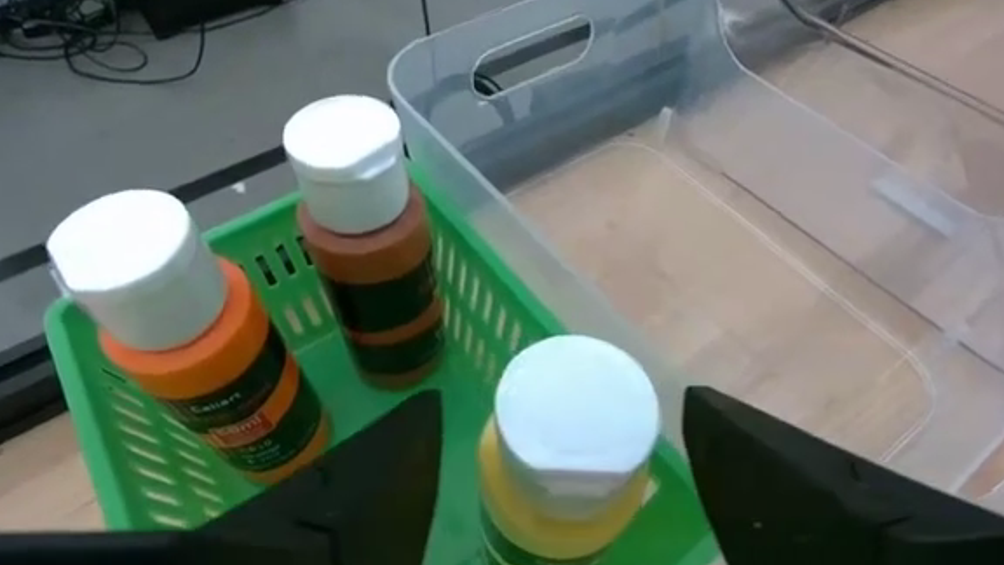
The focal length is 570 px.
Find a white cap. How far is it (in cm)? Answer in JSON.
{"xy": [136, 265], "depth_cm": 10.7}
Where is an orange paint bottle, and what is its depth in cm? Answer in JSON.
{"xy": [190, 337], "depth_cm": 12.1}
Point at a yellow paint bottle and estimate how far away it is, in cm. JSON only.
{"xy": [574, 426], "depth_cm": 9.0}
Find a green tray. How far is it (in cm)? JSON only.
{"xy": [166, 485], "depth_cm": 14.8}
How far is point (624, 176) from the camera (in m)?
0.265
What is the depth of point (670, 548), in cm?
12.7
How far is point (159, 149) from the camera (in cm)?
156.0
